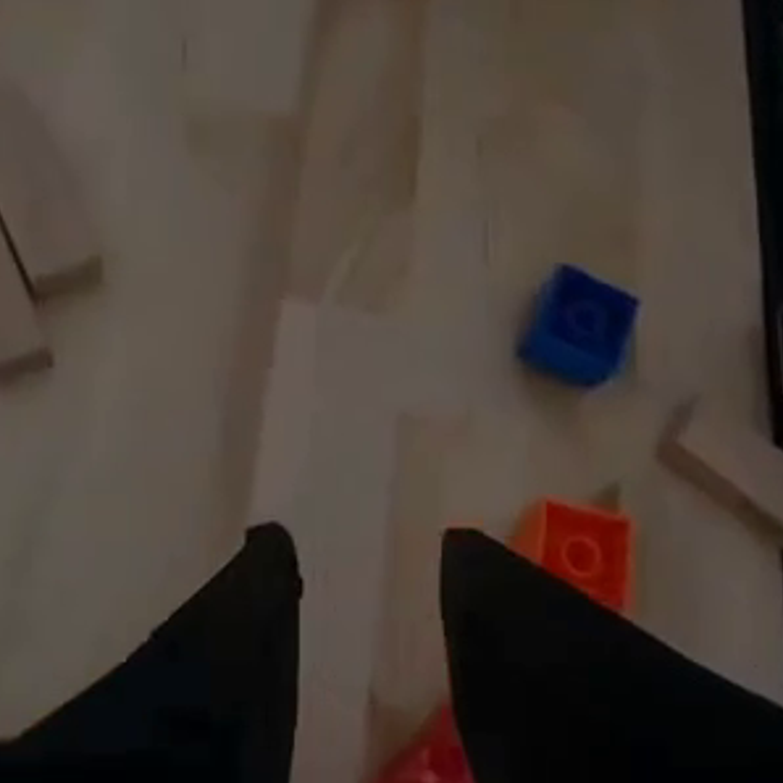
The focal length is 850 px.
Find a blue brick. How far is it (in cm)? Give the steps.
Pixel: (576, 337)
Opposite edges: (559, 378), (601, 281)
Span in pixels = sqrt((601 - 559)^2 + (378 - 281)^2) = 106 px
Physical span: about 3.8 cm
Depth = focal length * physical span / span in pixels = 850 * 3.8 / 106 = 30.5 cm
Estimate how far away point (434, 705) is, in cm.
27.1
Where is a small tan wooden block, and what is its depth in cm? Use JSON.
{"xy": [723, 458], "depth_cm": 30.2}
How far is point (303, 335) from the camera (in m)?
0.305
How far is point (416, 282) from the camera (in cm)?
32.0
